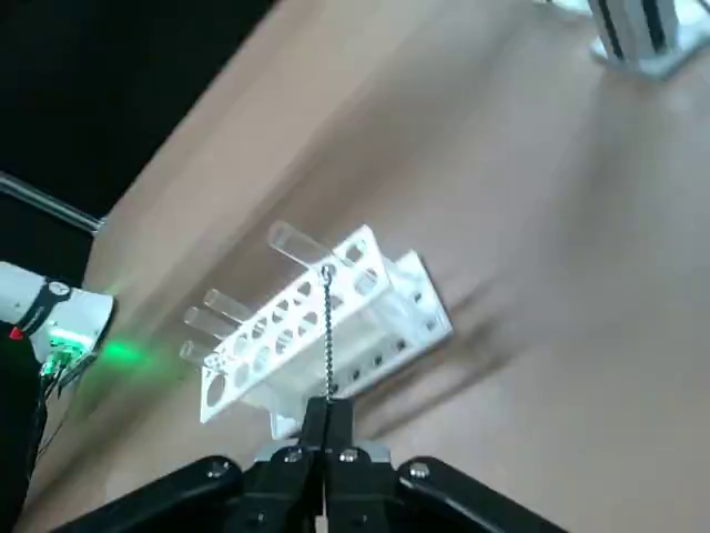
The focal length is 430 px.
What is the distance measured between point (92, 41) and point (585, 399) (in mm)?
1424

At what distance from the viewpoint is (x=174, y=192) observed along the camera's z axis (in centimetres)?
107.3

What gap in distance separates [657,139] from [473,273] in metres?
0.172

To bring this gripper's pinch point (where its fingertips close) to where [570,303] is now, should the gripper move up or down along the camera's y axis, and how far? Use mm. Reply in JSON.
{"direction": "up", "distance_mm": 29}

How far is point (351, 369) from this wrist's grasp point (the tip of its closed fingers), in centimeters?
25.8

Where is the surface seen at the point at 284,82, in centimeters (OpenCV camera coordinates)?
(-15.4, -39.7, 91.4)

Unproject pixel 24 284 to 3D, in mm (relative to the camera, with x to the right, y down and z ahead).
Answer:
(-657, 33, 844)

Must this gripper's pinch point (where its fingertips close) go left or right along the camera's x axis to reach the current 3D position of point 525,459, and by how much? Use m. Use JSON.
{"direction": "right", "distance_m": 0.121}

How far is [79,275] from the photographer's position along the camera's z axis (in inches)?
50.57

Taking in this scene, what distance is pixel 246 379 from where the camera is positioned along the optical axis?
1.197ft

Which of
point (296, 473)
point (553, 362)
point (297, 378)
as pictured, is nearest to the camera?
point (296, 473)

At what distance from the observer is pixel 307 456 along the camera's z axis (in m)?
0.110

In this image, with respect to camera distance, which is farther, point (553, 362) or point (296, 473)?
point (553, 362)

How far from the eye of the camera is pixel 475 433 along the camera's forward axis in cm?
31.4

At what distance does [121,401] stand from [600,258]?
75.0cm

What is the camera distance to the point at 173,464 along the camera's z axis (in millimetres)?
545

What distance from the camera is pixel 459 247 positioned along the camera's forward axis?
1.318 feet

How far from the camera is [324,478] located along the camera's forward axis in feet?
0.386

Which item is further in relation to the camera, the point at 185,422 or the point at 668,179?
the point at 185,422

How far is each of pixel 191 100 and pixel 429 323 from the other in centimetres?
125.1

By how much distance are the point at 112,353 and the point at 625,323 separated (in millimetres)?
887

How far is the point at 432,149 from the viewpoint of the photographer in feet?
1.612

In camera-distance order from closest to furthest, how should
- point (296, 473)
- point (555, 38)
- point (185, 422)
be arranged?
point (296, 473) < point (555, 38) < point (185, 422)

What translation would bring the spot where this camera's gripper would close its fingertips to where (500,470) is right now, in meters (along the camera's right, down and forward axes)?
(0.107, 0.083, 0.135)

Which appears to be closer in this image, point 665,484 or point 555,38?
point 665,484

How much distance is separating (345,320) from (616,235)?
20.8 cm

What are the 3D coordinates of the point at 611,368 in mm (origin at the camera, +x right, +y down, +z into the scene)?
(165, 64, 275)
